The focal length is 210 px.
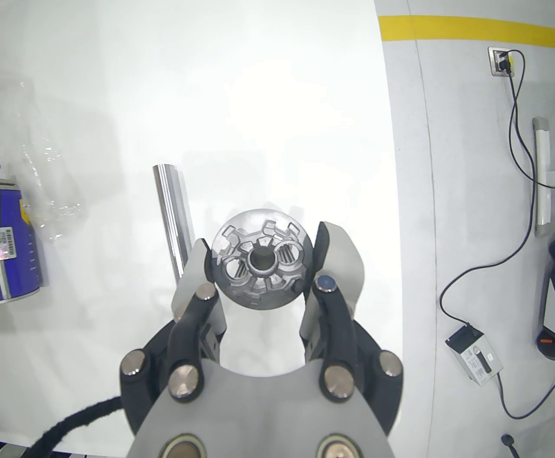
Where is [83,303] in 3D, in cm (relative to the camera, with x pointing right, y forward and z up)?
(-17.7, 19.0, -6.7)

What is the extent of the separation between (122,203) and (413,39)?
1.068m

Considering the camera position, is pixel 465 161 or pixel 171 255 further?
pixel 465 161

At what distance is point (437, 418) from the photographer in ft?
2.746

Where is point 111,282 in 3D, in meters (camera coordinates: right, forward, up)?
(-0.145, 0.187, -0.046)

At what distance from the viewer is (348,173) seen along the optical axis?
170 millimetres

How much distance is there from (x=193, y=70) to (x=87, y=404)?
0.340 metres

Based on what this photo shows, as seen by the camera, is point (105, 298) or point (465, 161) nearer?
point (105, 298)

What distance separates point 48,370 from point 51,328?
5.2 cm

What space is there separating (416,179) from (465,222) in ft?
0.846

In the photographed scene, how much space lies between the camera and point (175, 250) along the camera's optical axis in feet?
0.554

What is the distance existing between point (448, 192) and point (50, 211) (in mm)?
1036

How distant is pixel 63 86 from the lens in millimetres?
160

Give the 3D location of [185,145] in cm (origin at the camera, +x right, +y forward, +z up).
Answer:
(-7.1, 16.8, 7.0)

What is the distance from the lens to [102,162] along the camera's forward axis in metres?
0.171

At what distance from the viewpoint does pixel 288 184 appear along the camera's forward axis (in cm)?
17.2

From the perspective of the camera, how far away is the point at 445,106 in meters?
0.707

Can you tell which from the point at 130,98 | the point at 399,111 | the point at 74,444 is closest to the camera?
the point at 130,98

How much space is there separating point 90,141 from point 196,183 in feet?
0.324

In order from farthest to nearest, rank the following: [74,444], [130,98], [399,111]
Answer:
[399,111]
[74,444]
[130,98]

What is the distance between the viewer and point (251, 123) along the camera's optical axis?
165mm

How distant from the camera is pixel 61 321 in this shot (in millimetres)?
193

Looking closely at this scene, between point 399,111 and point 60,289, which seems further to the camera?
point 399,111
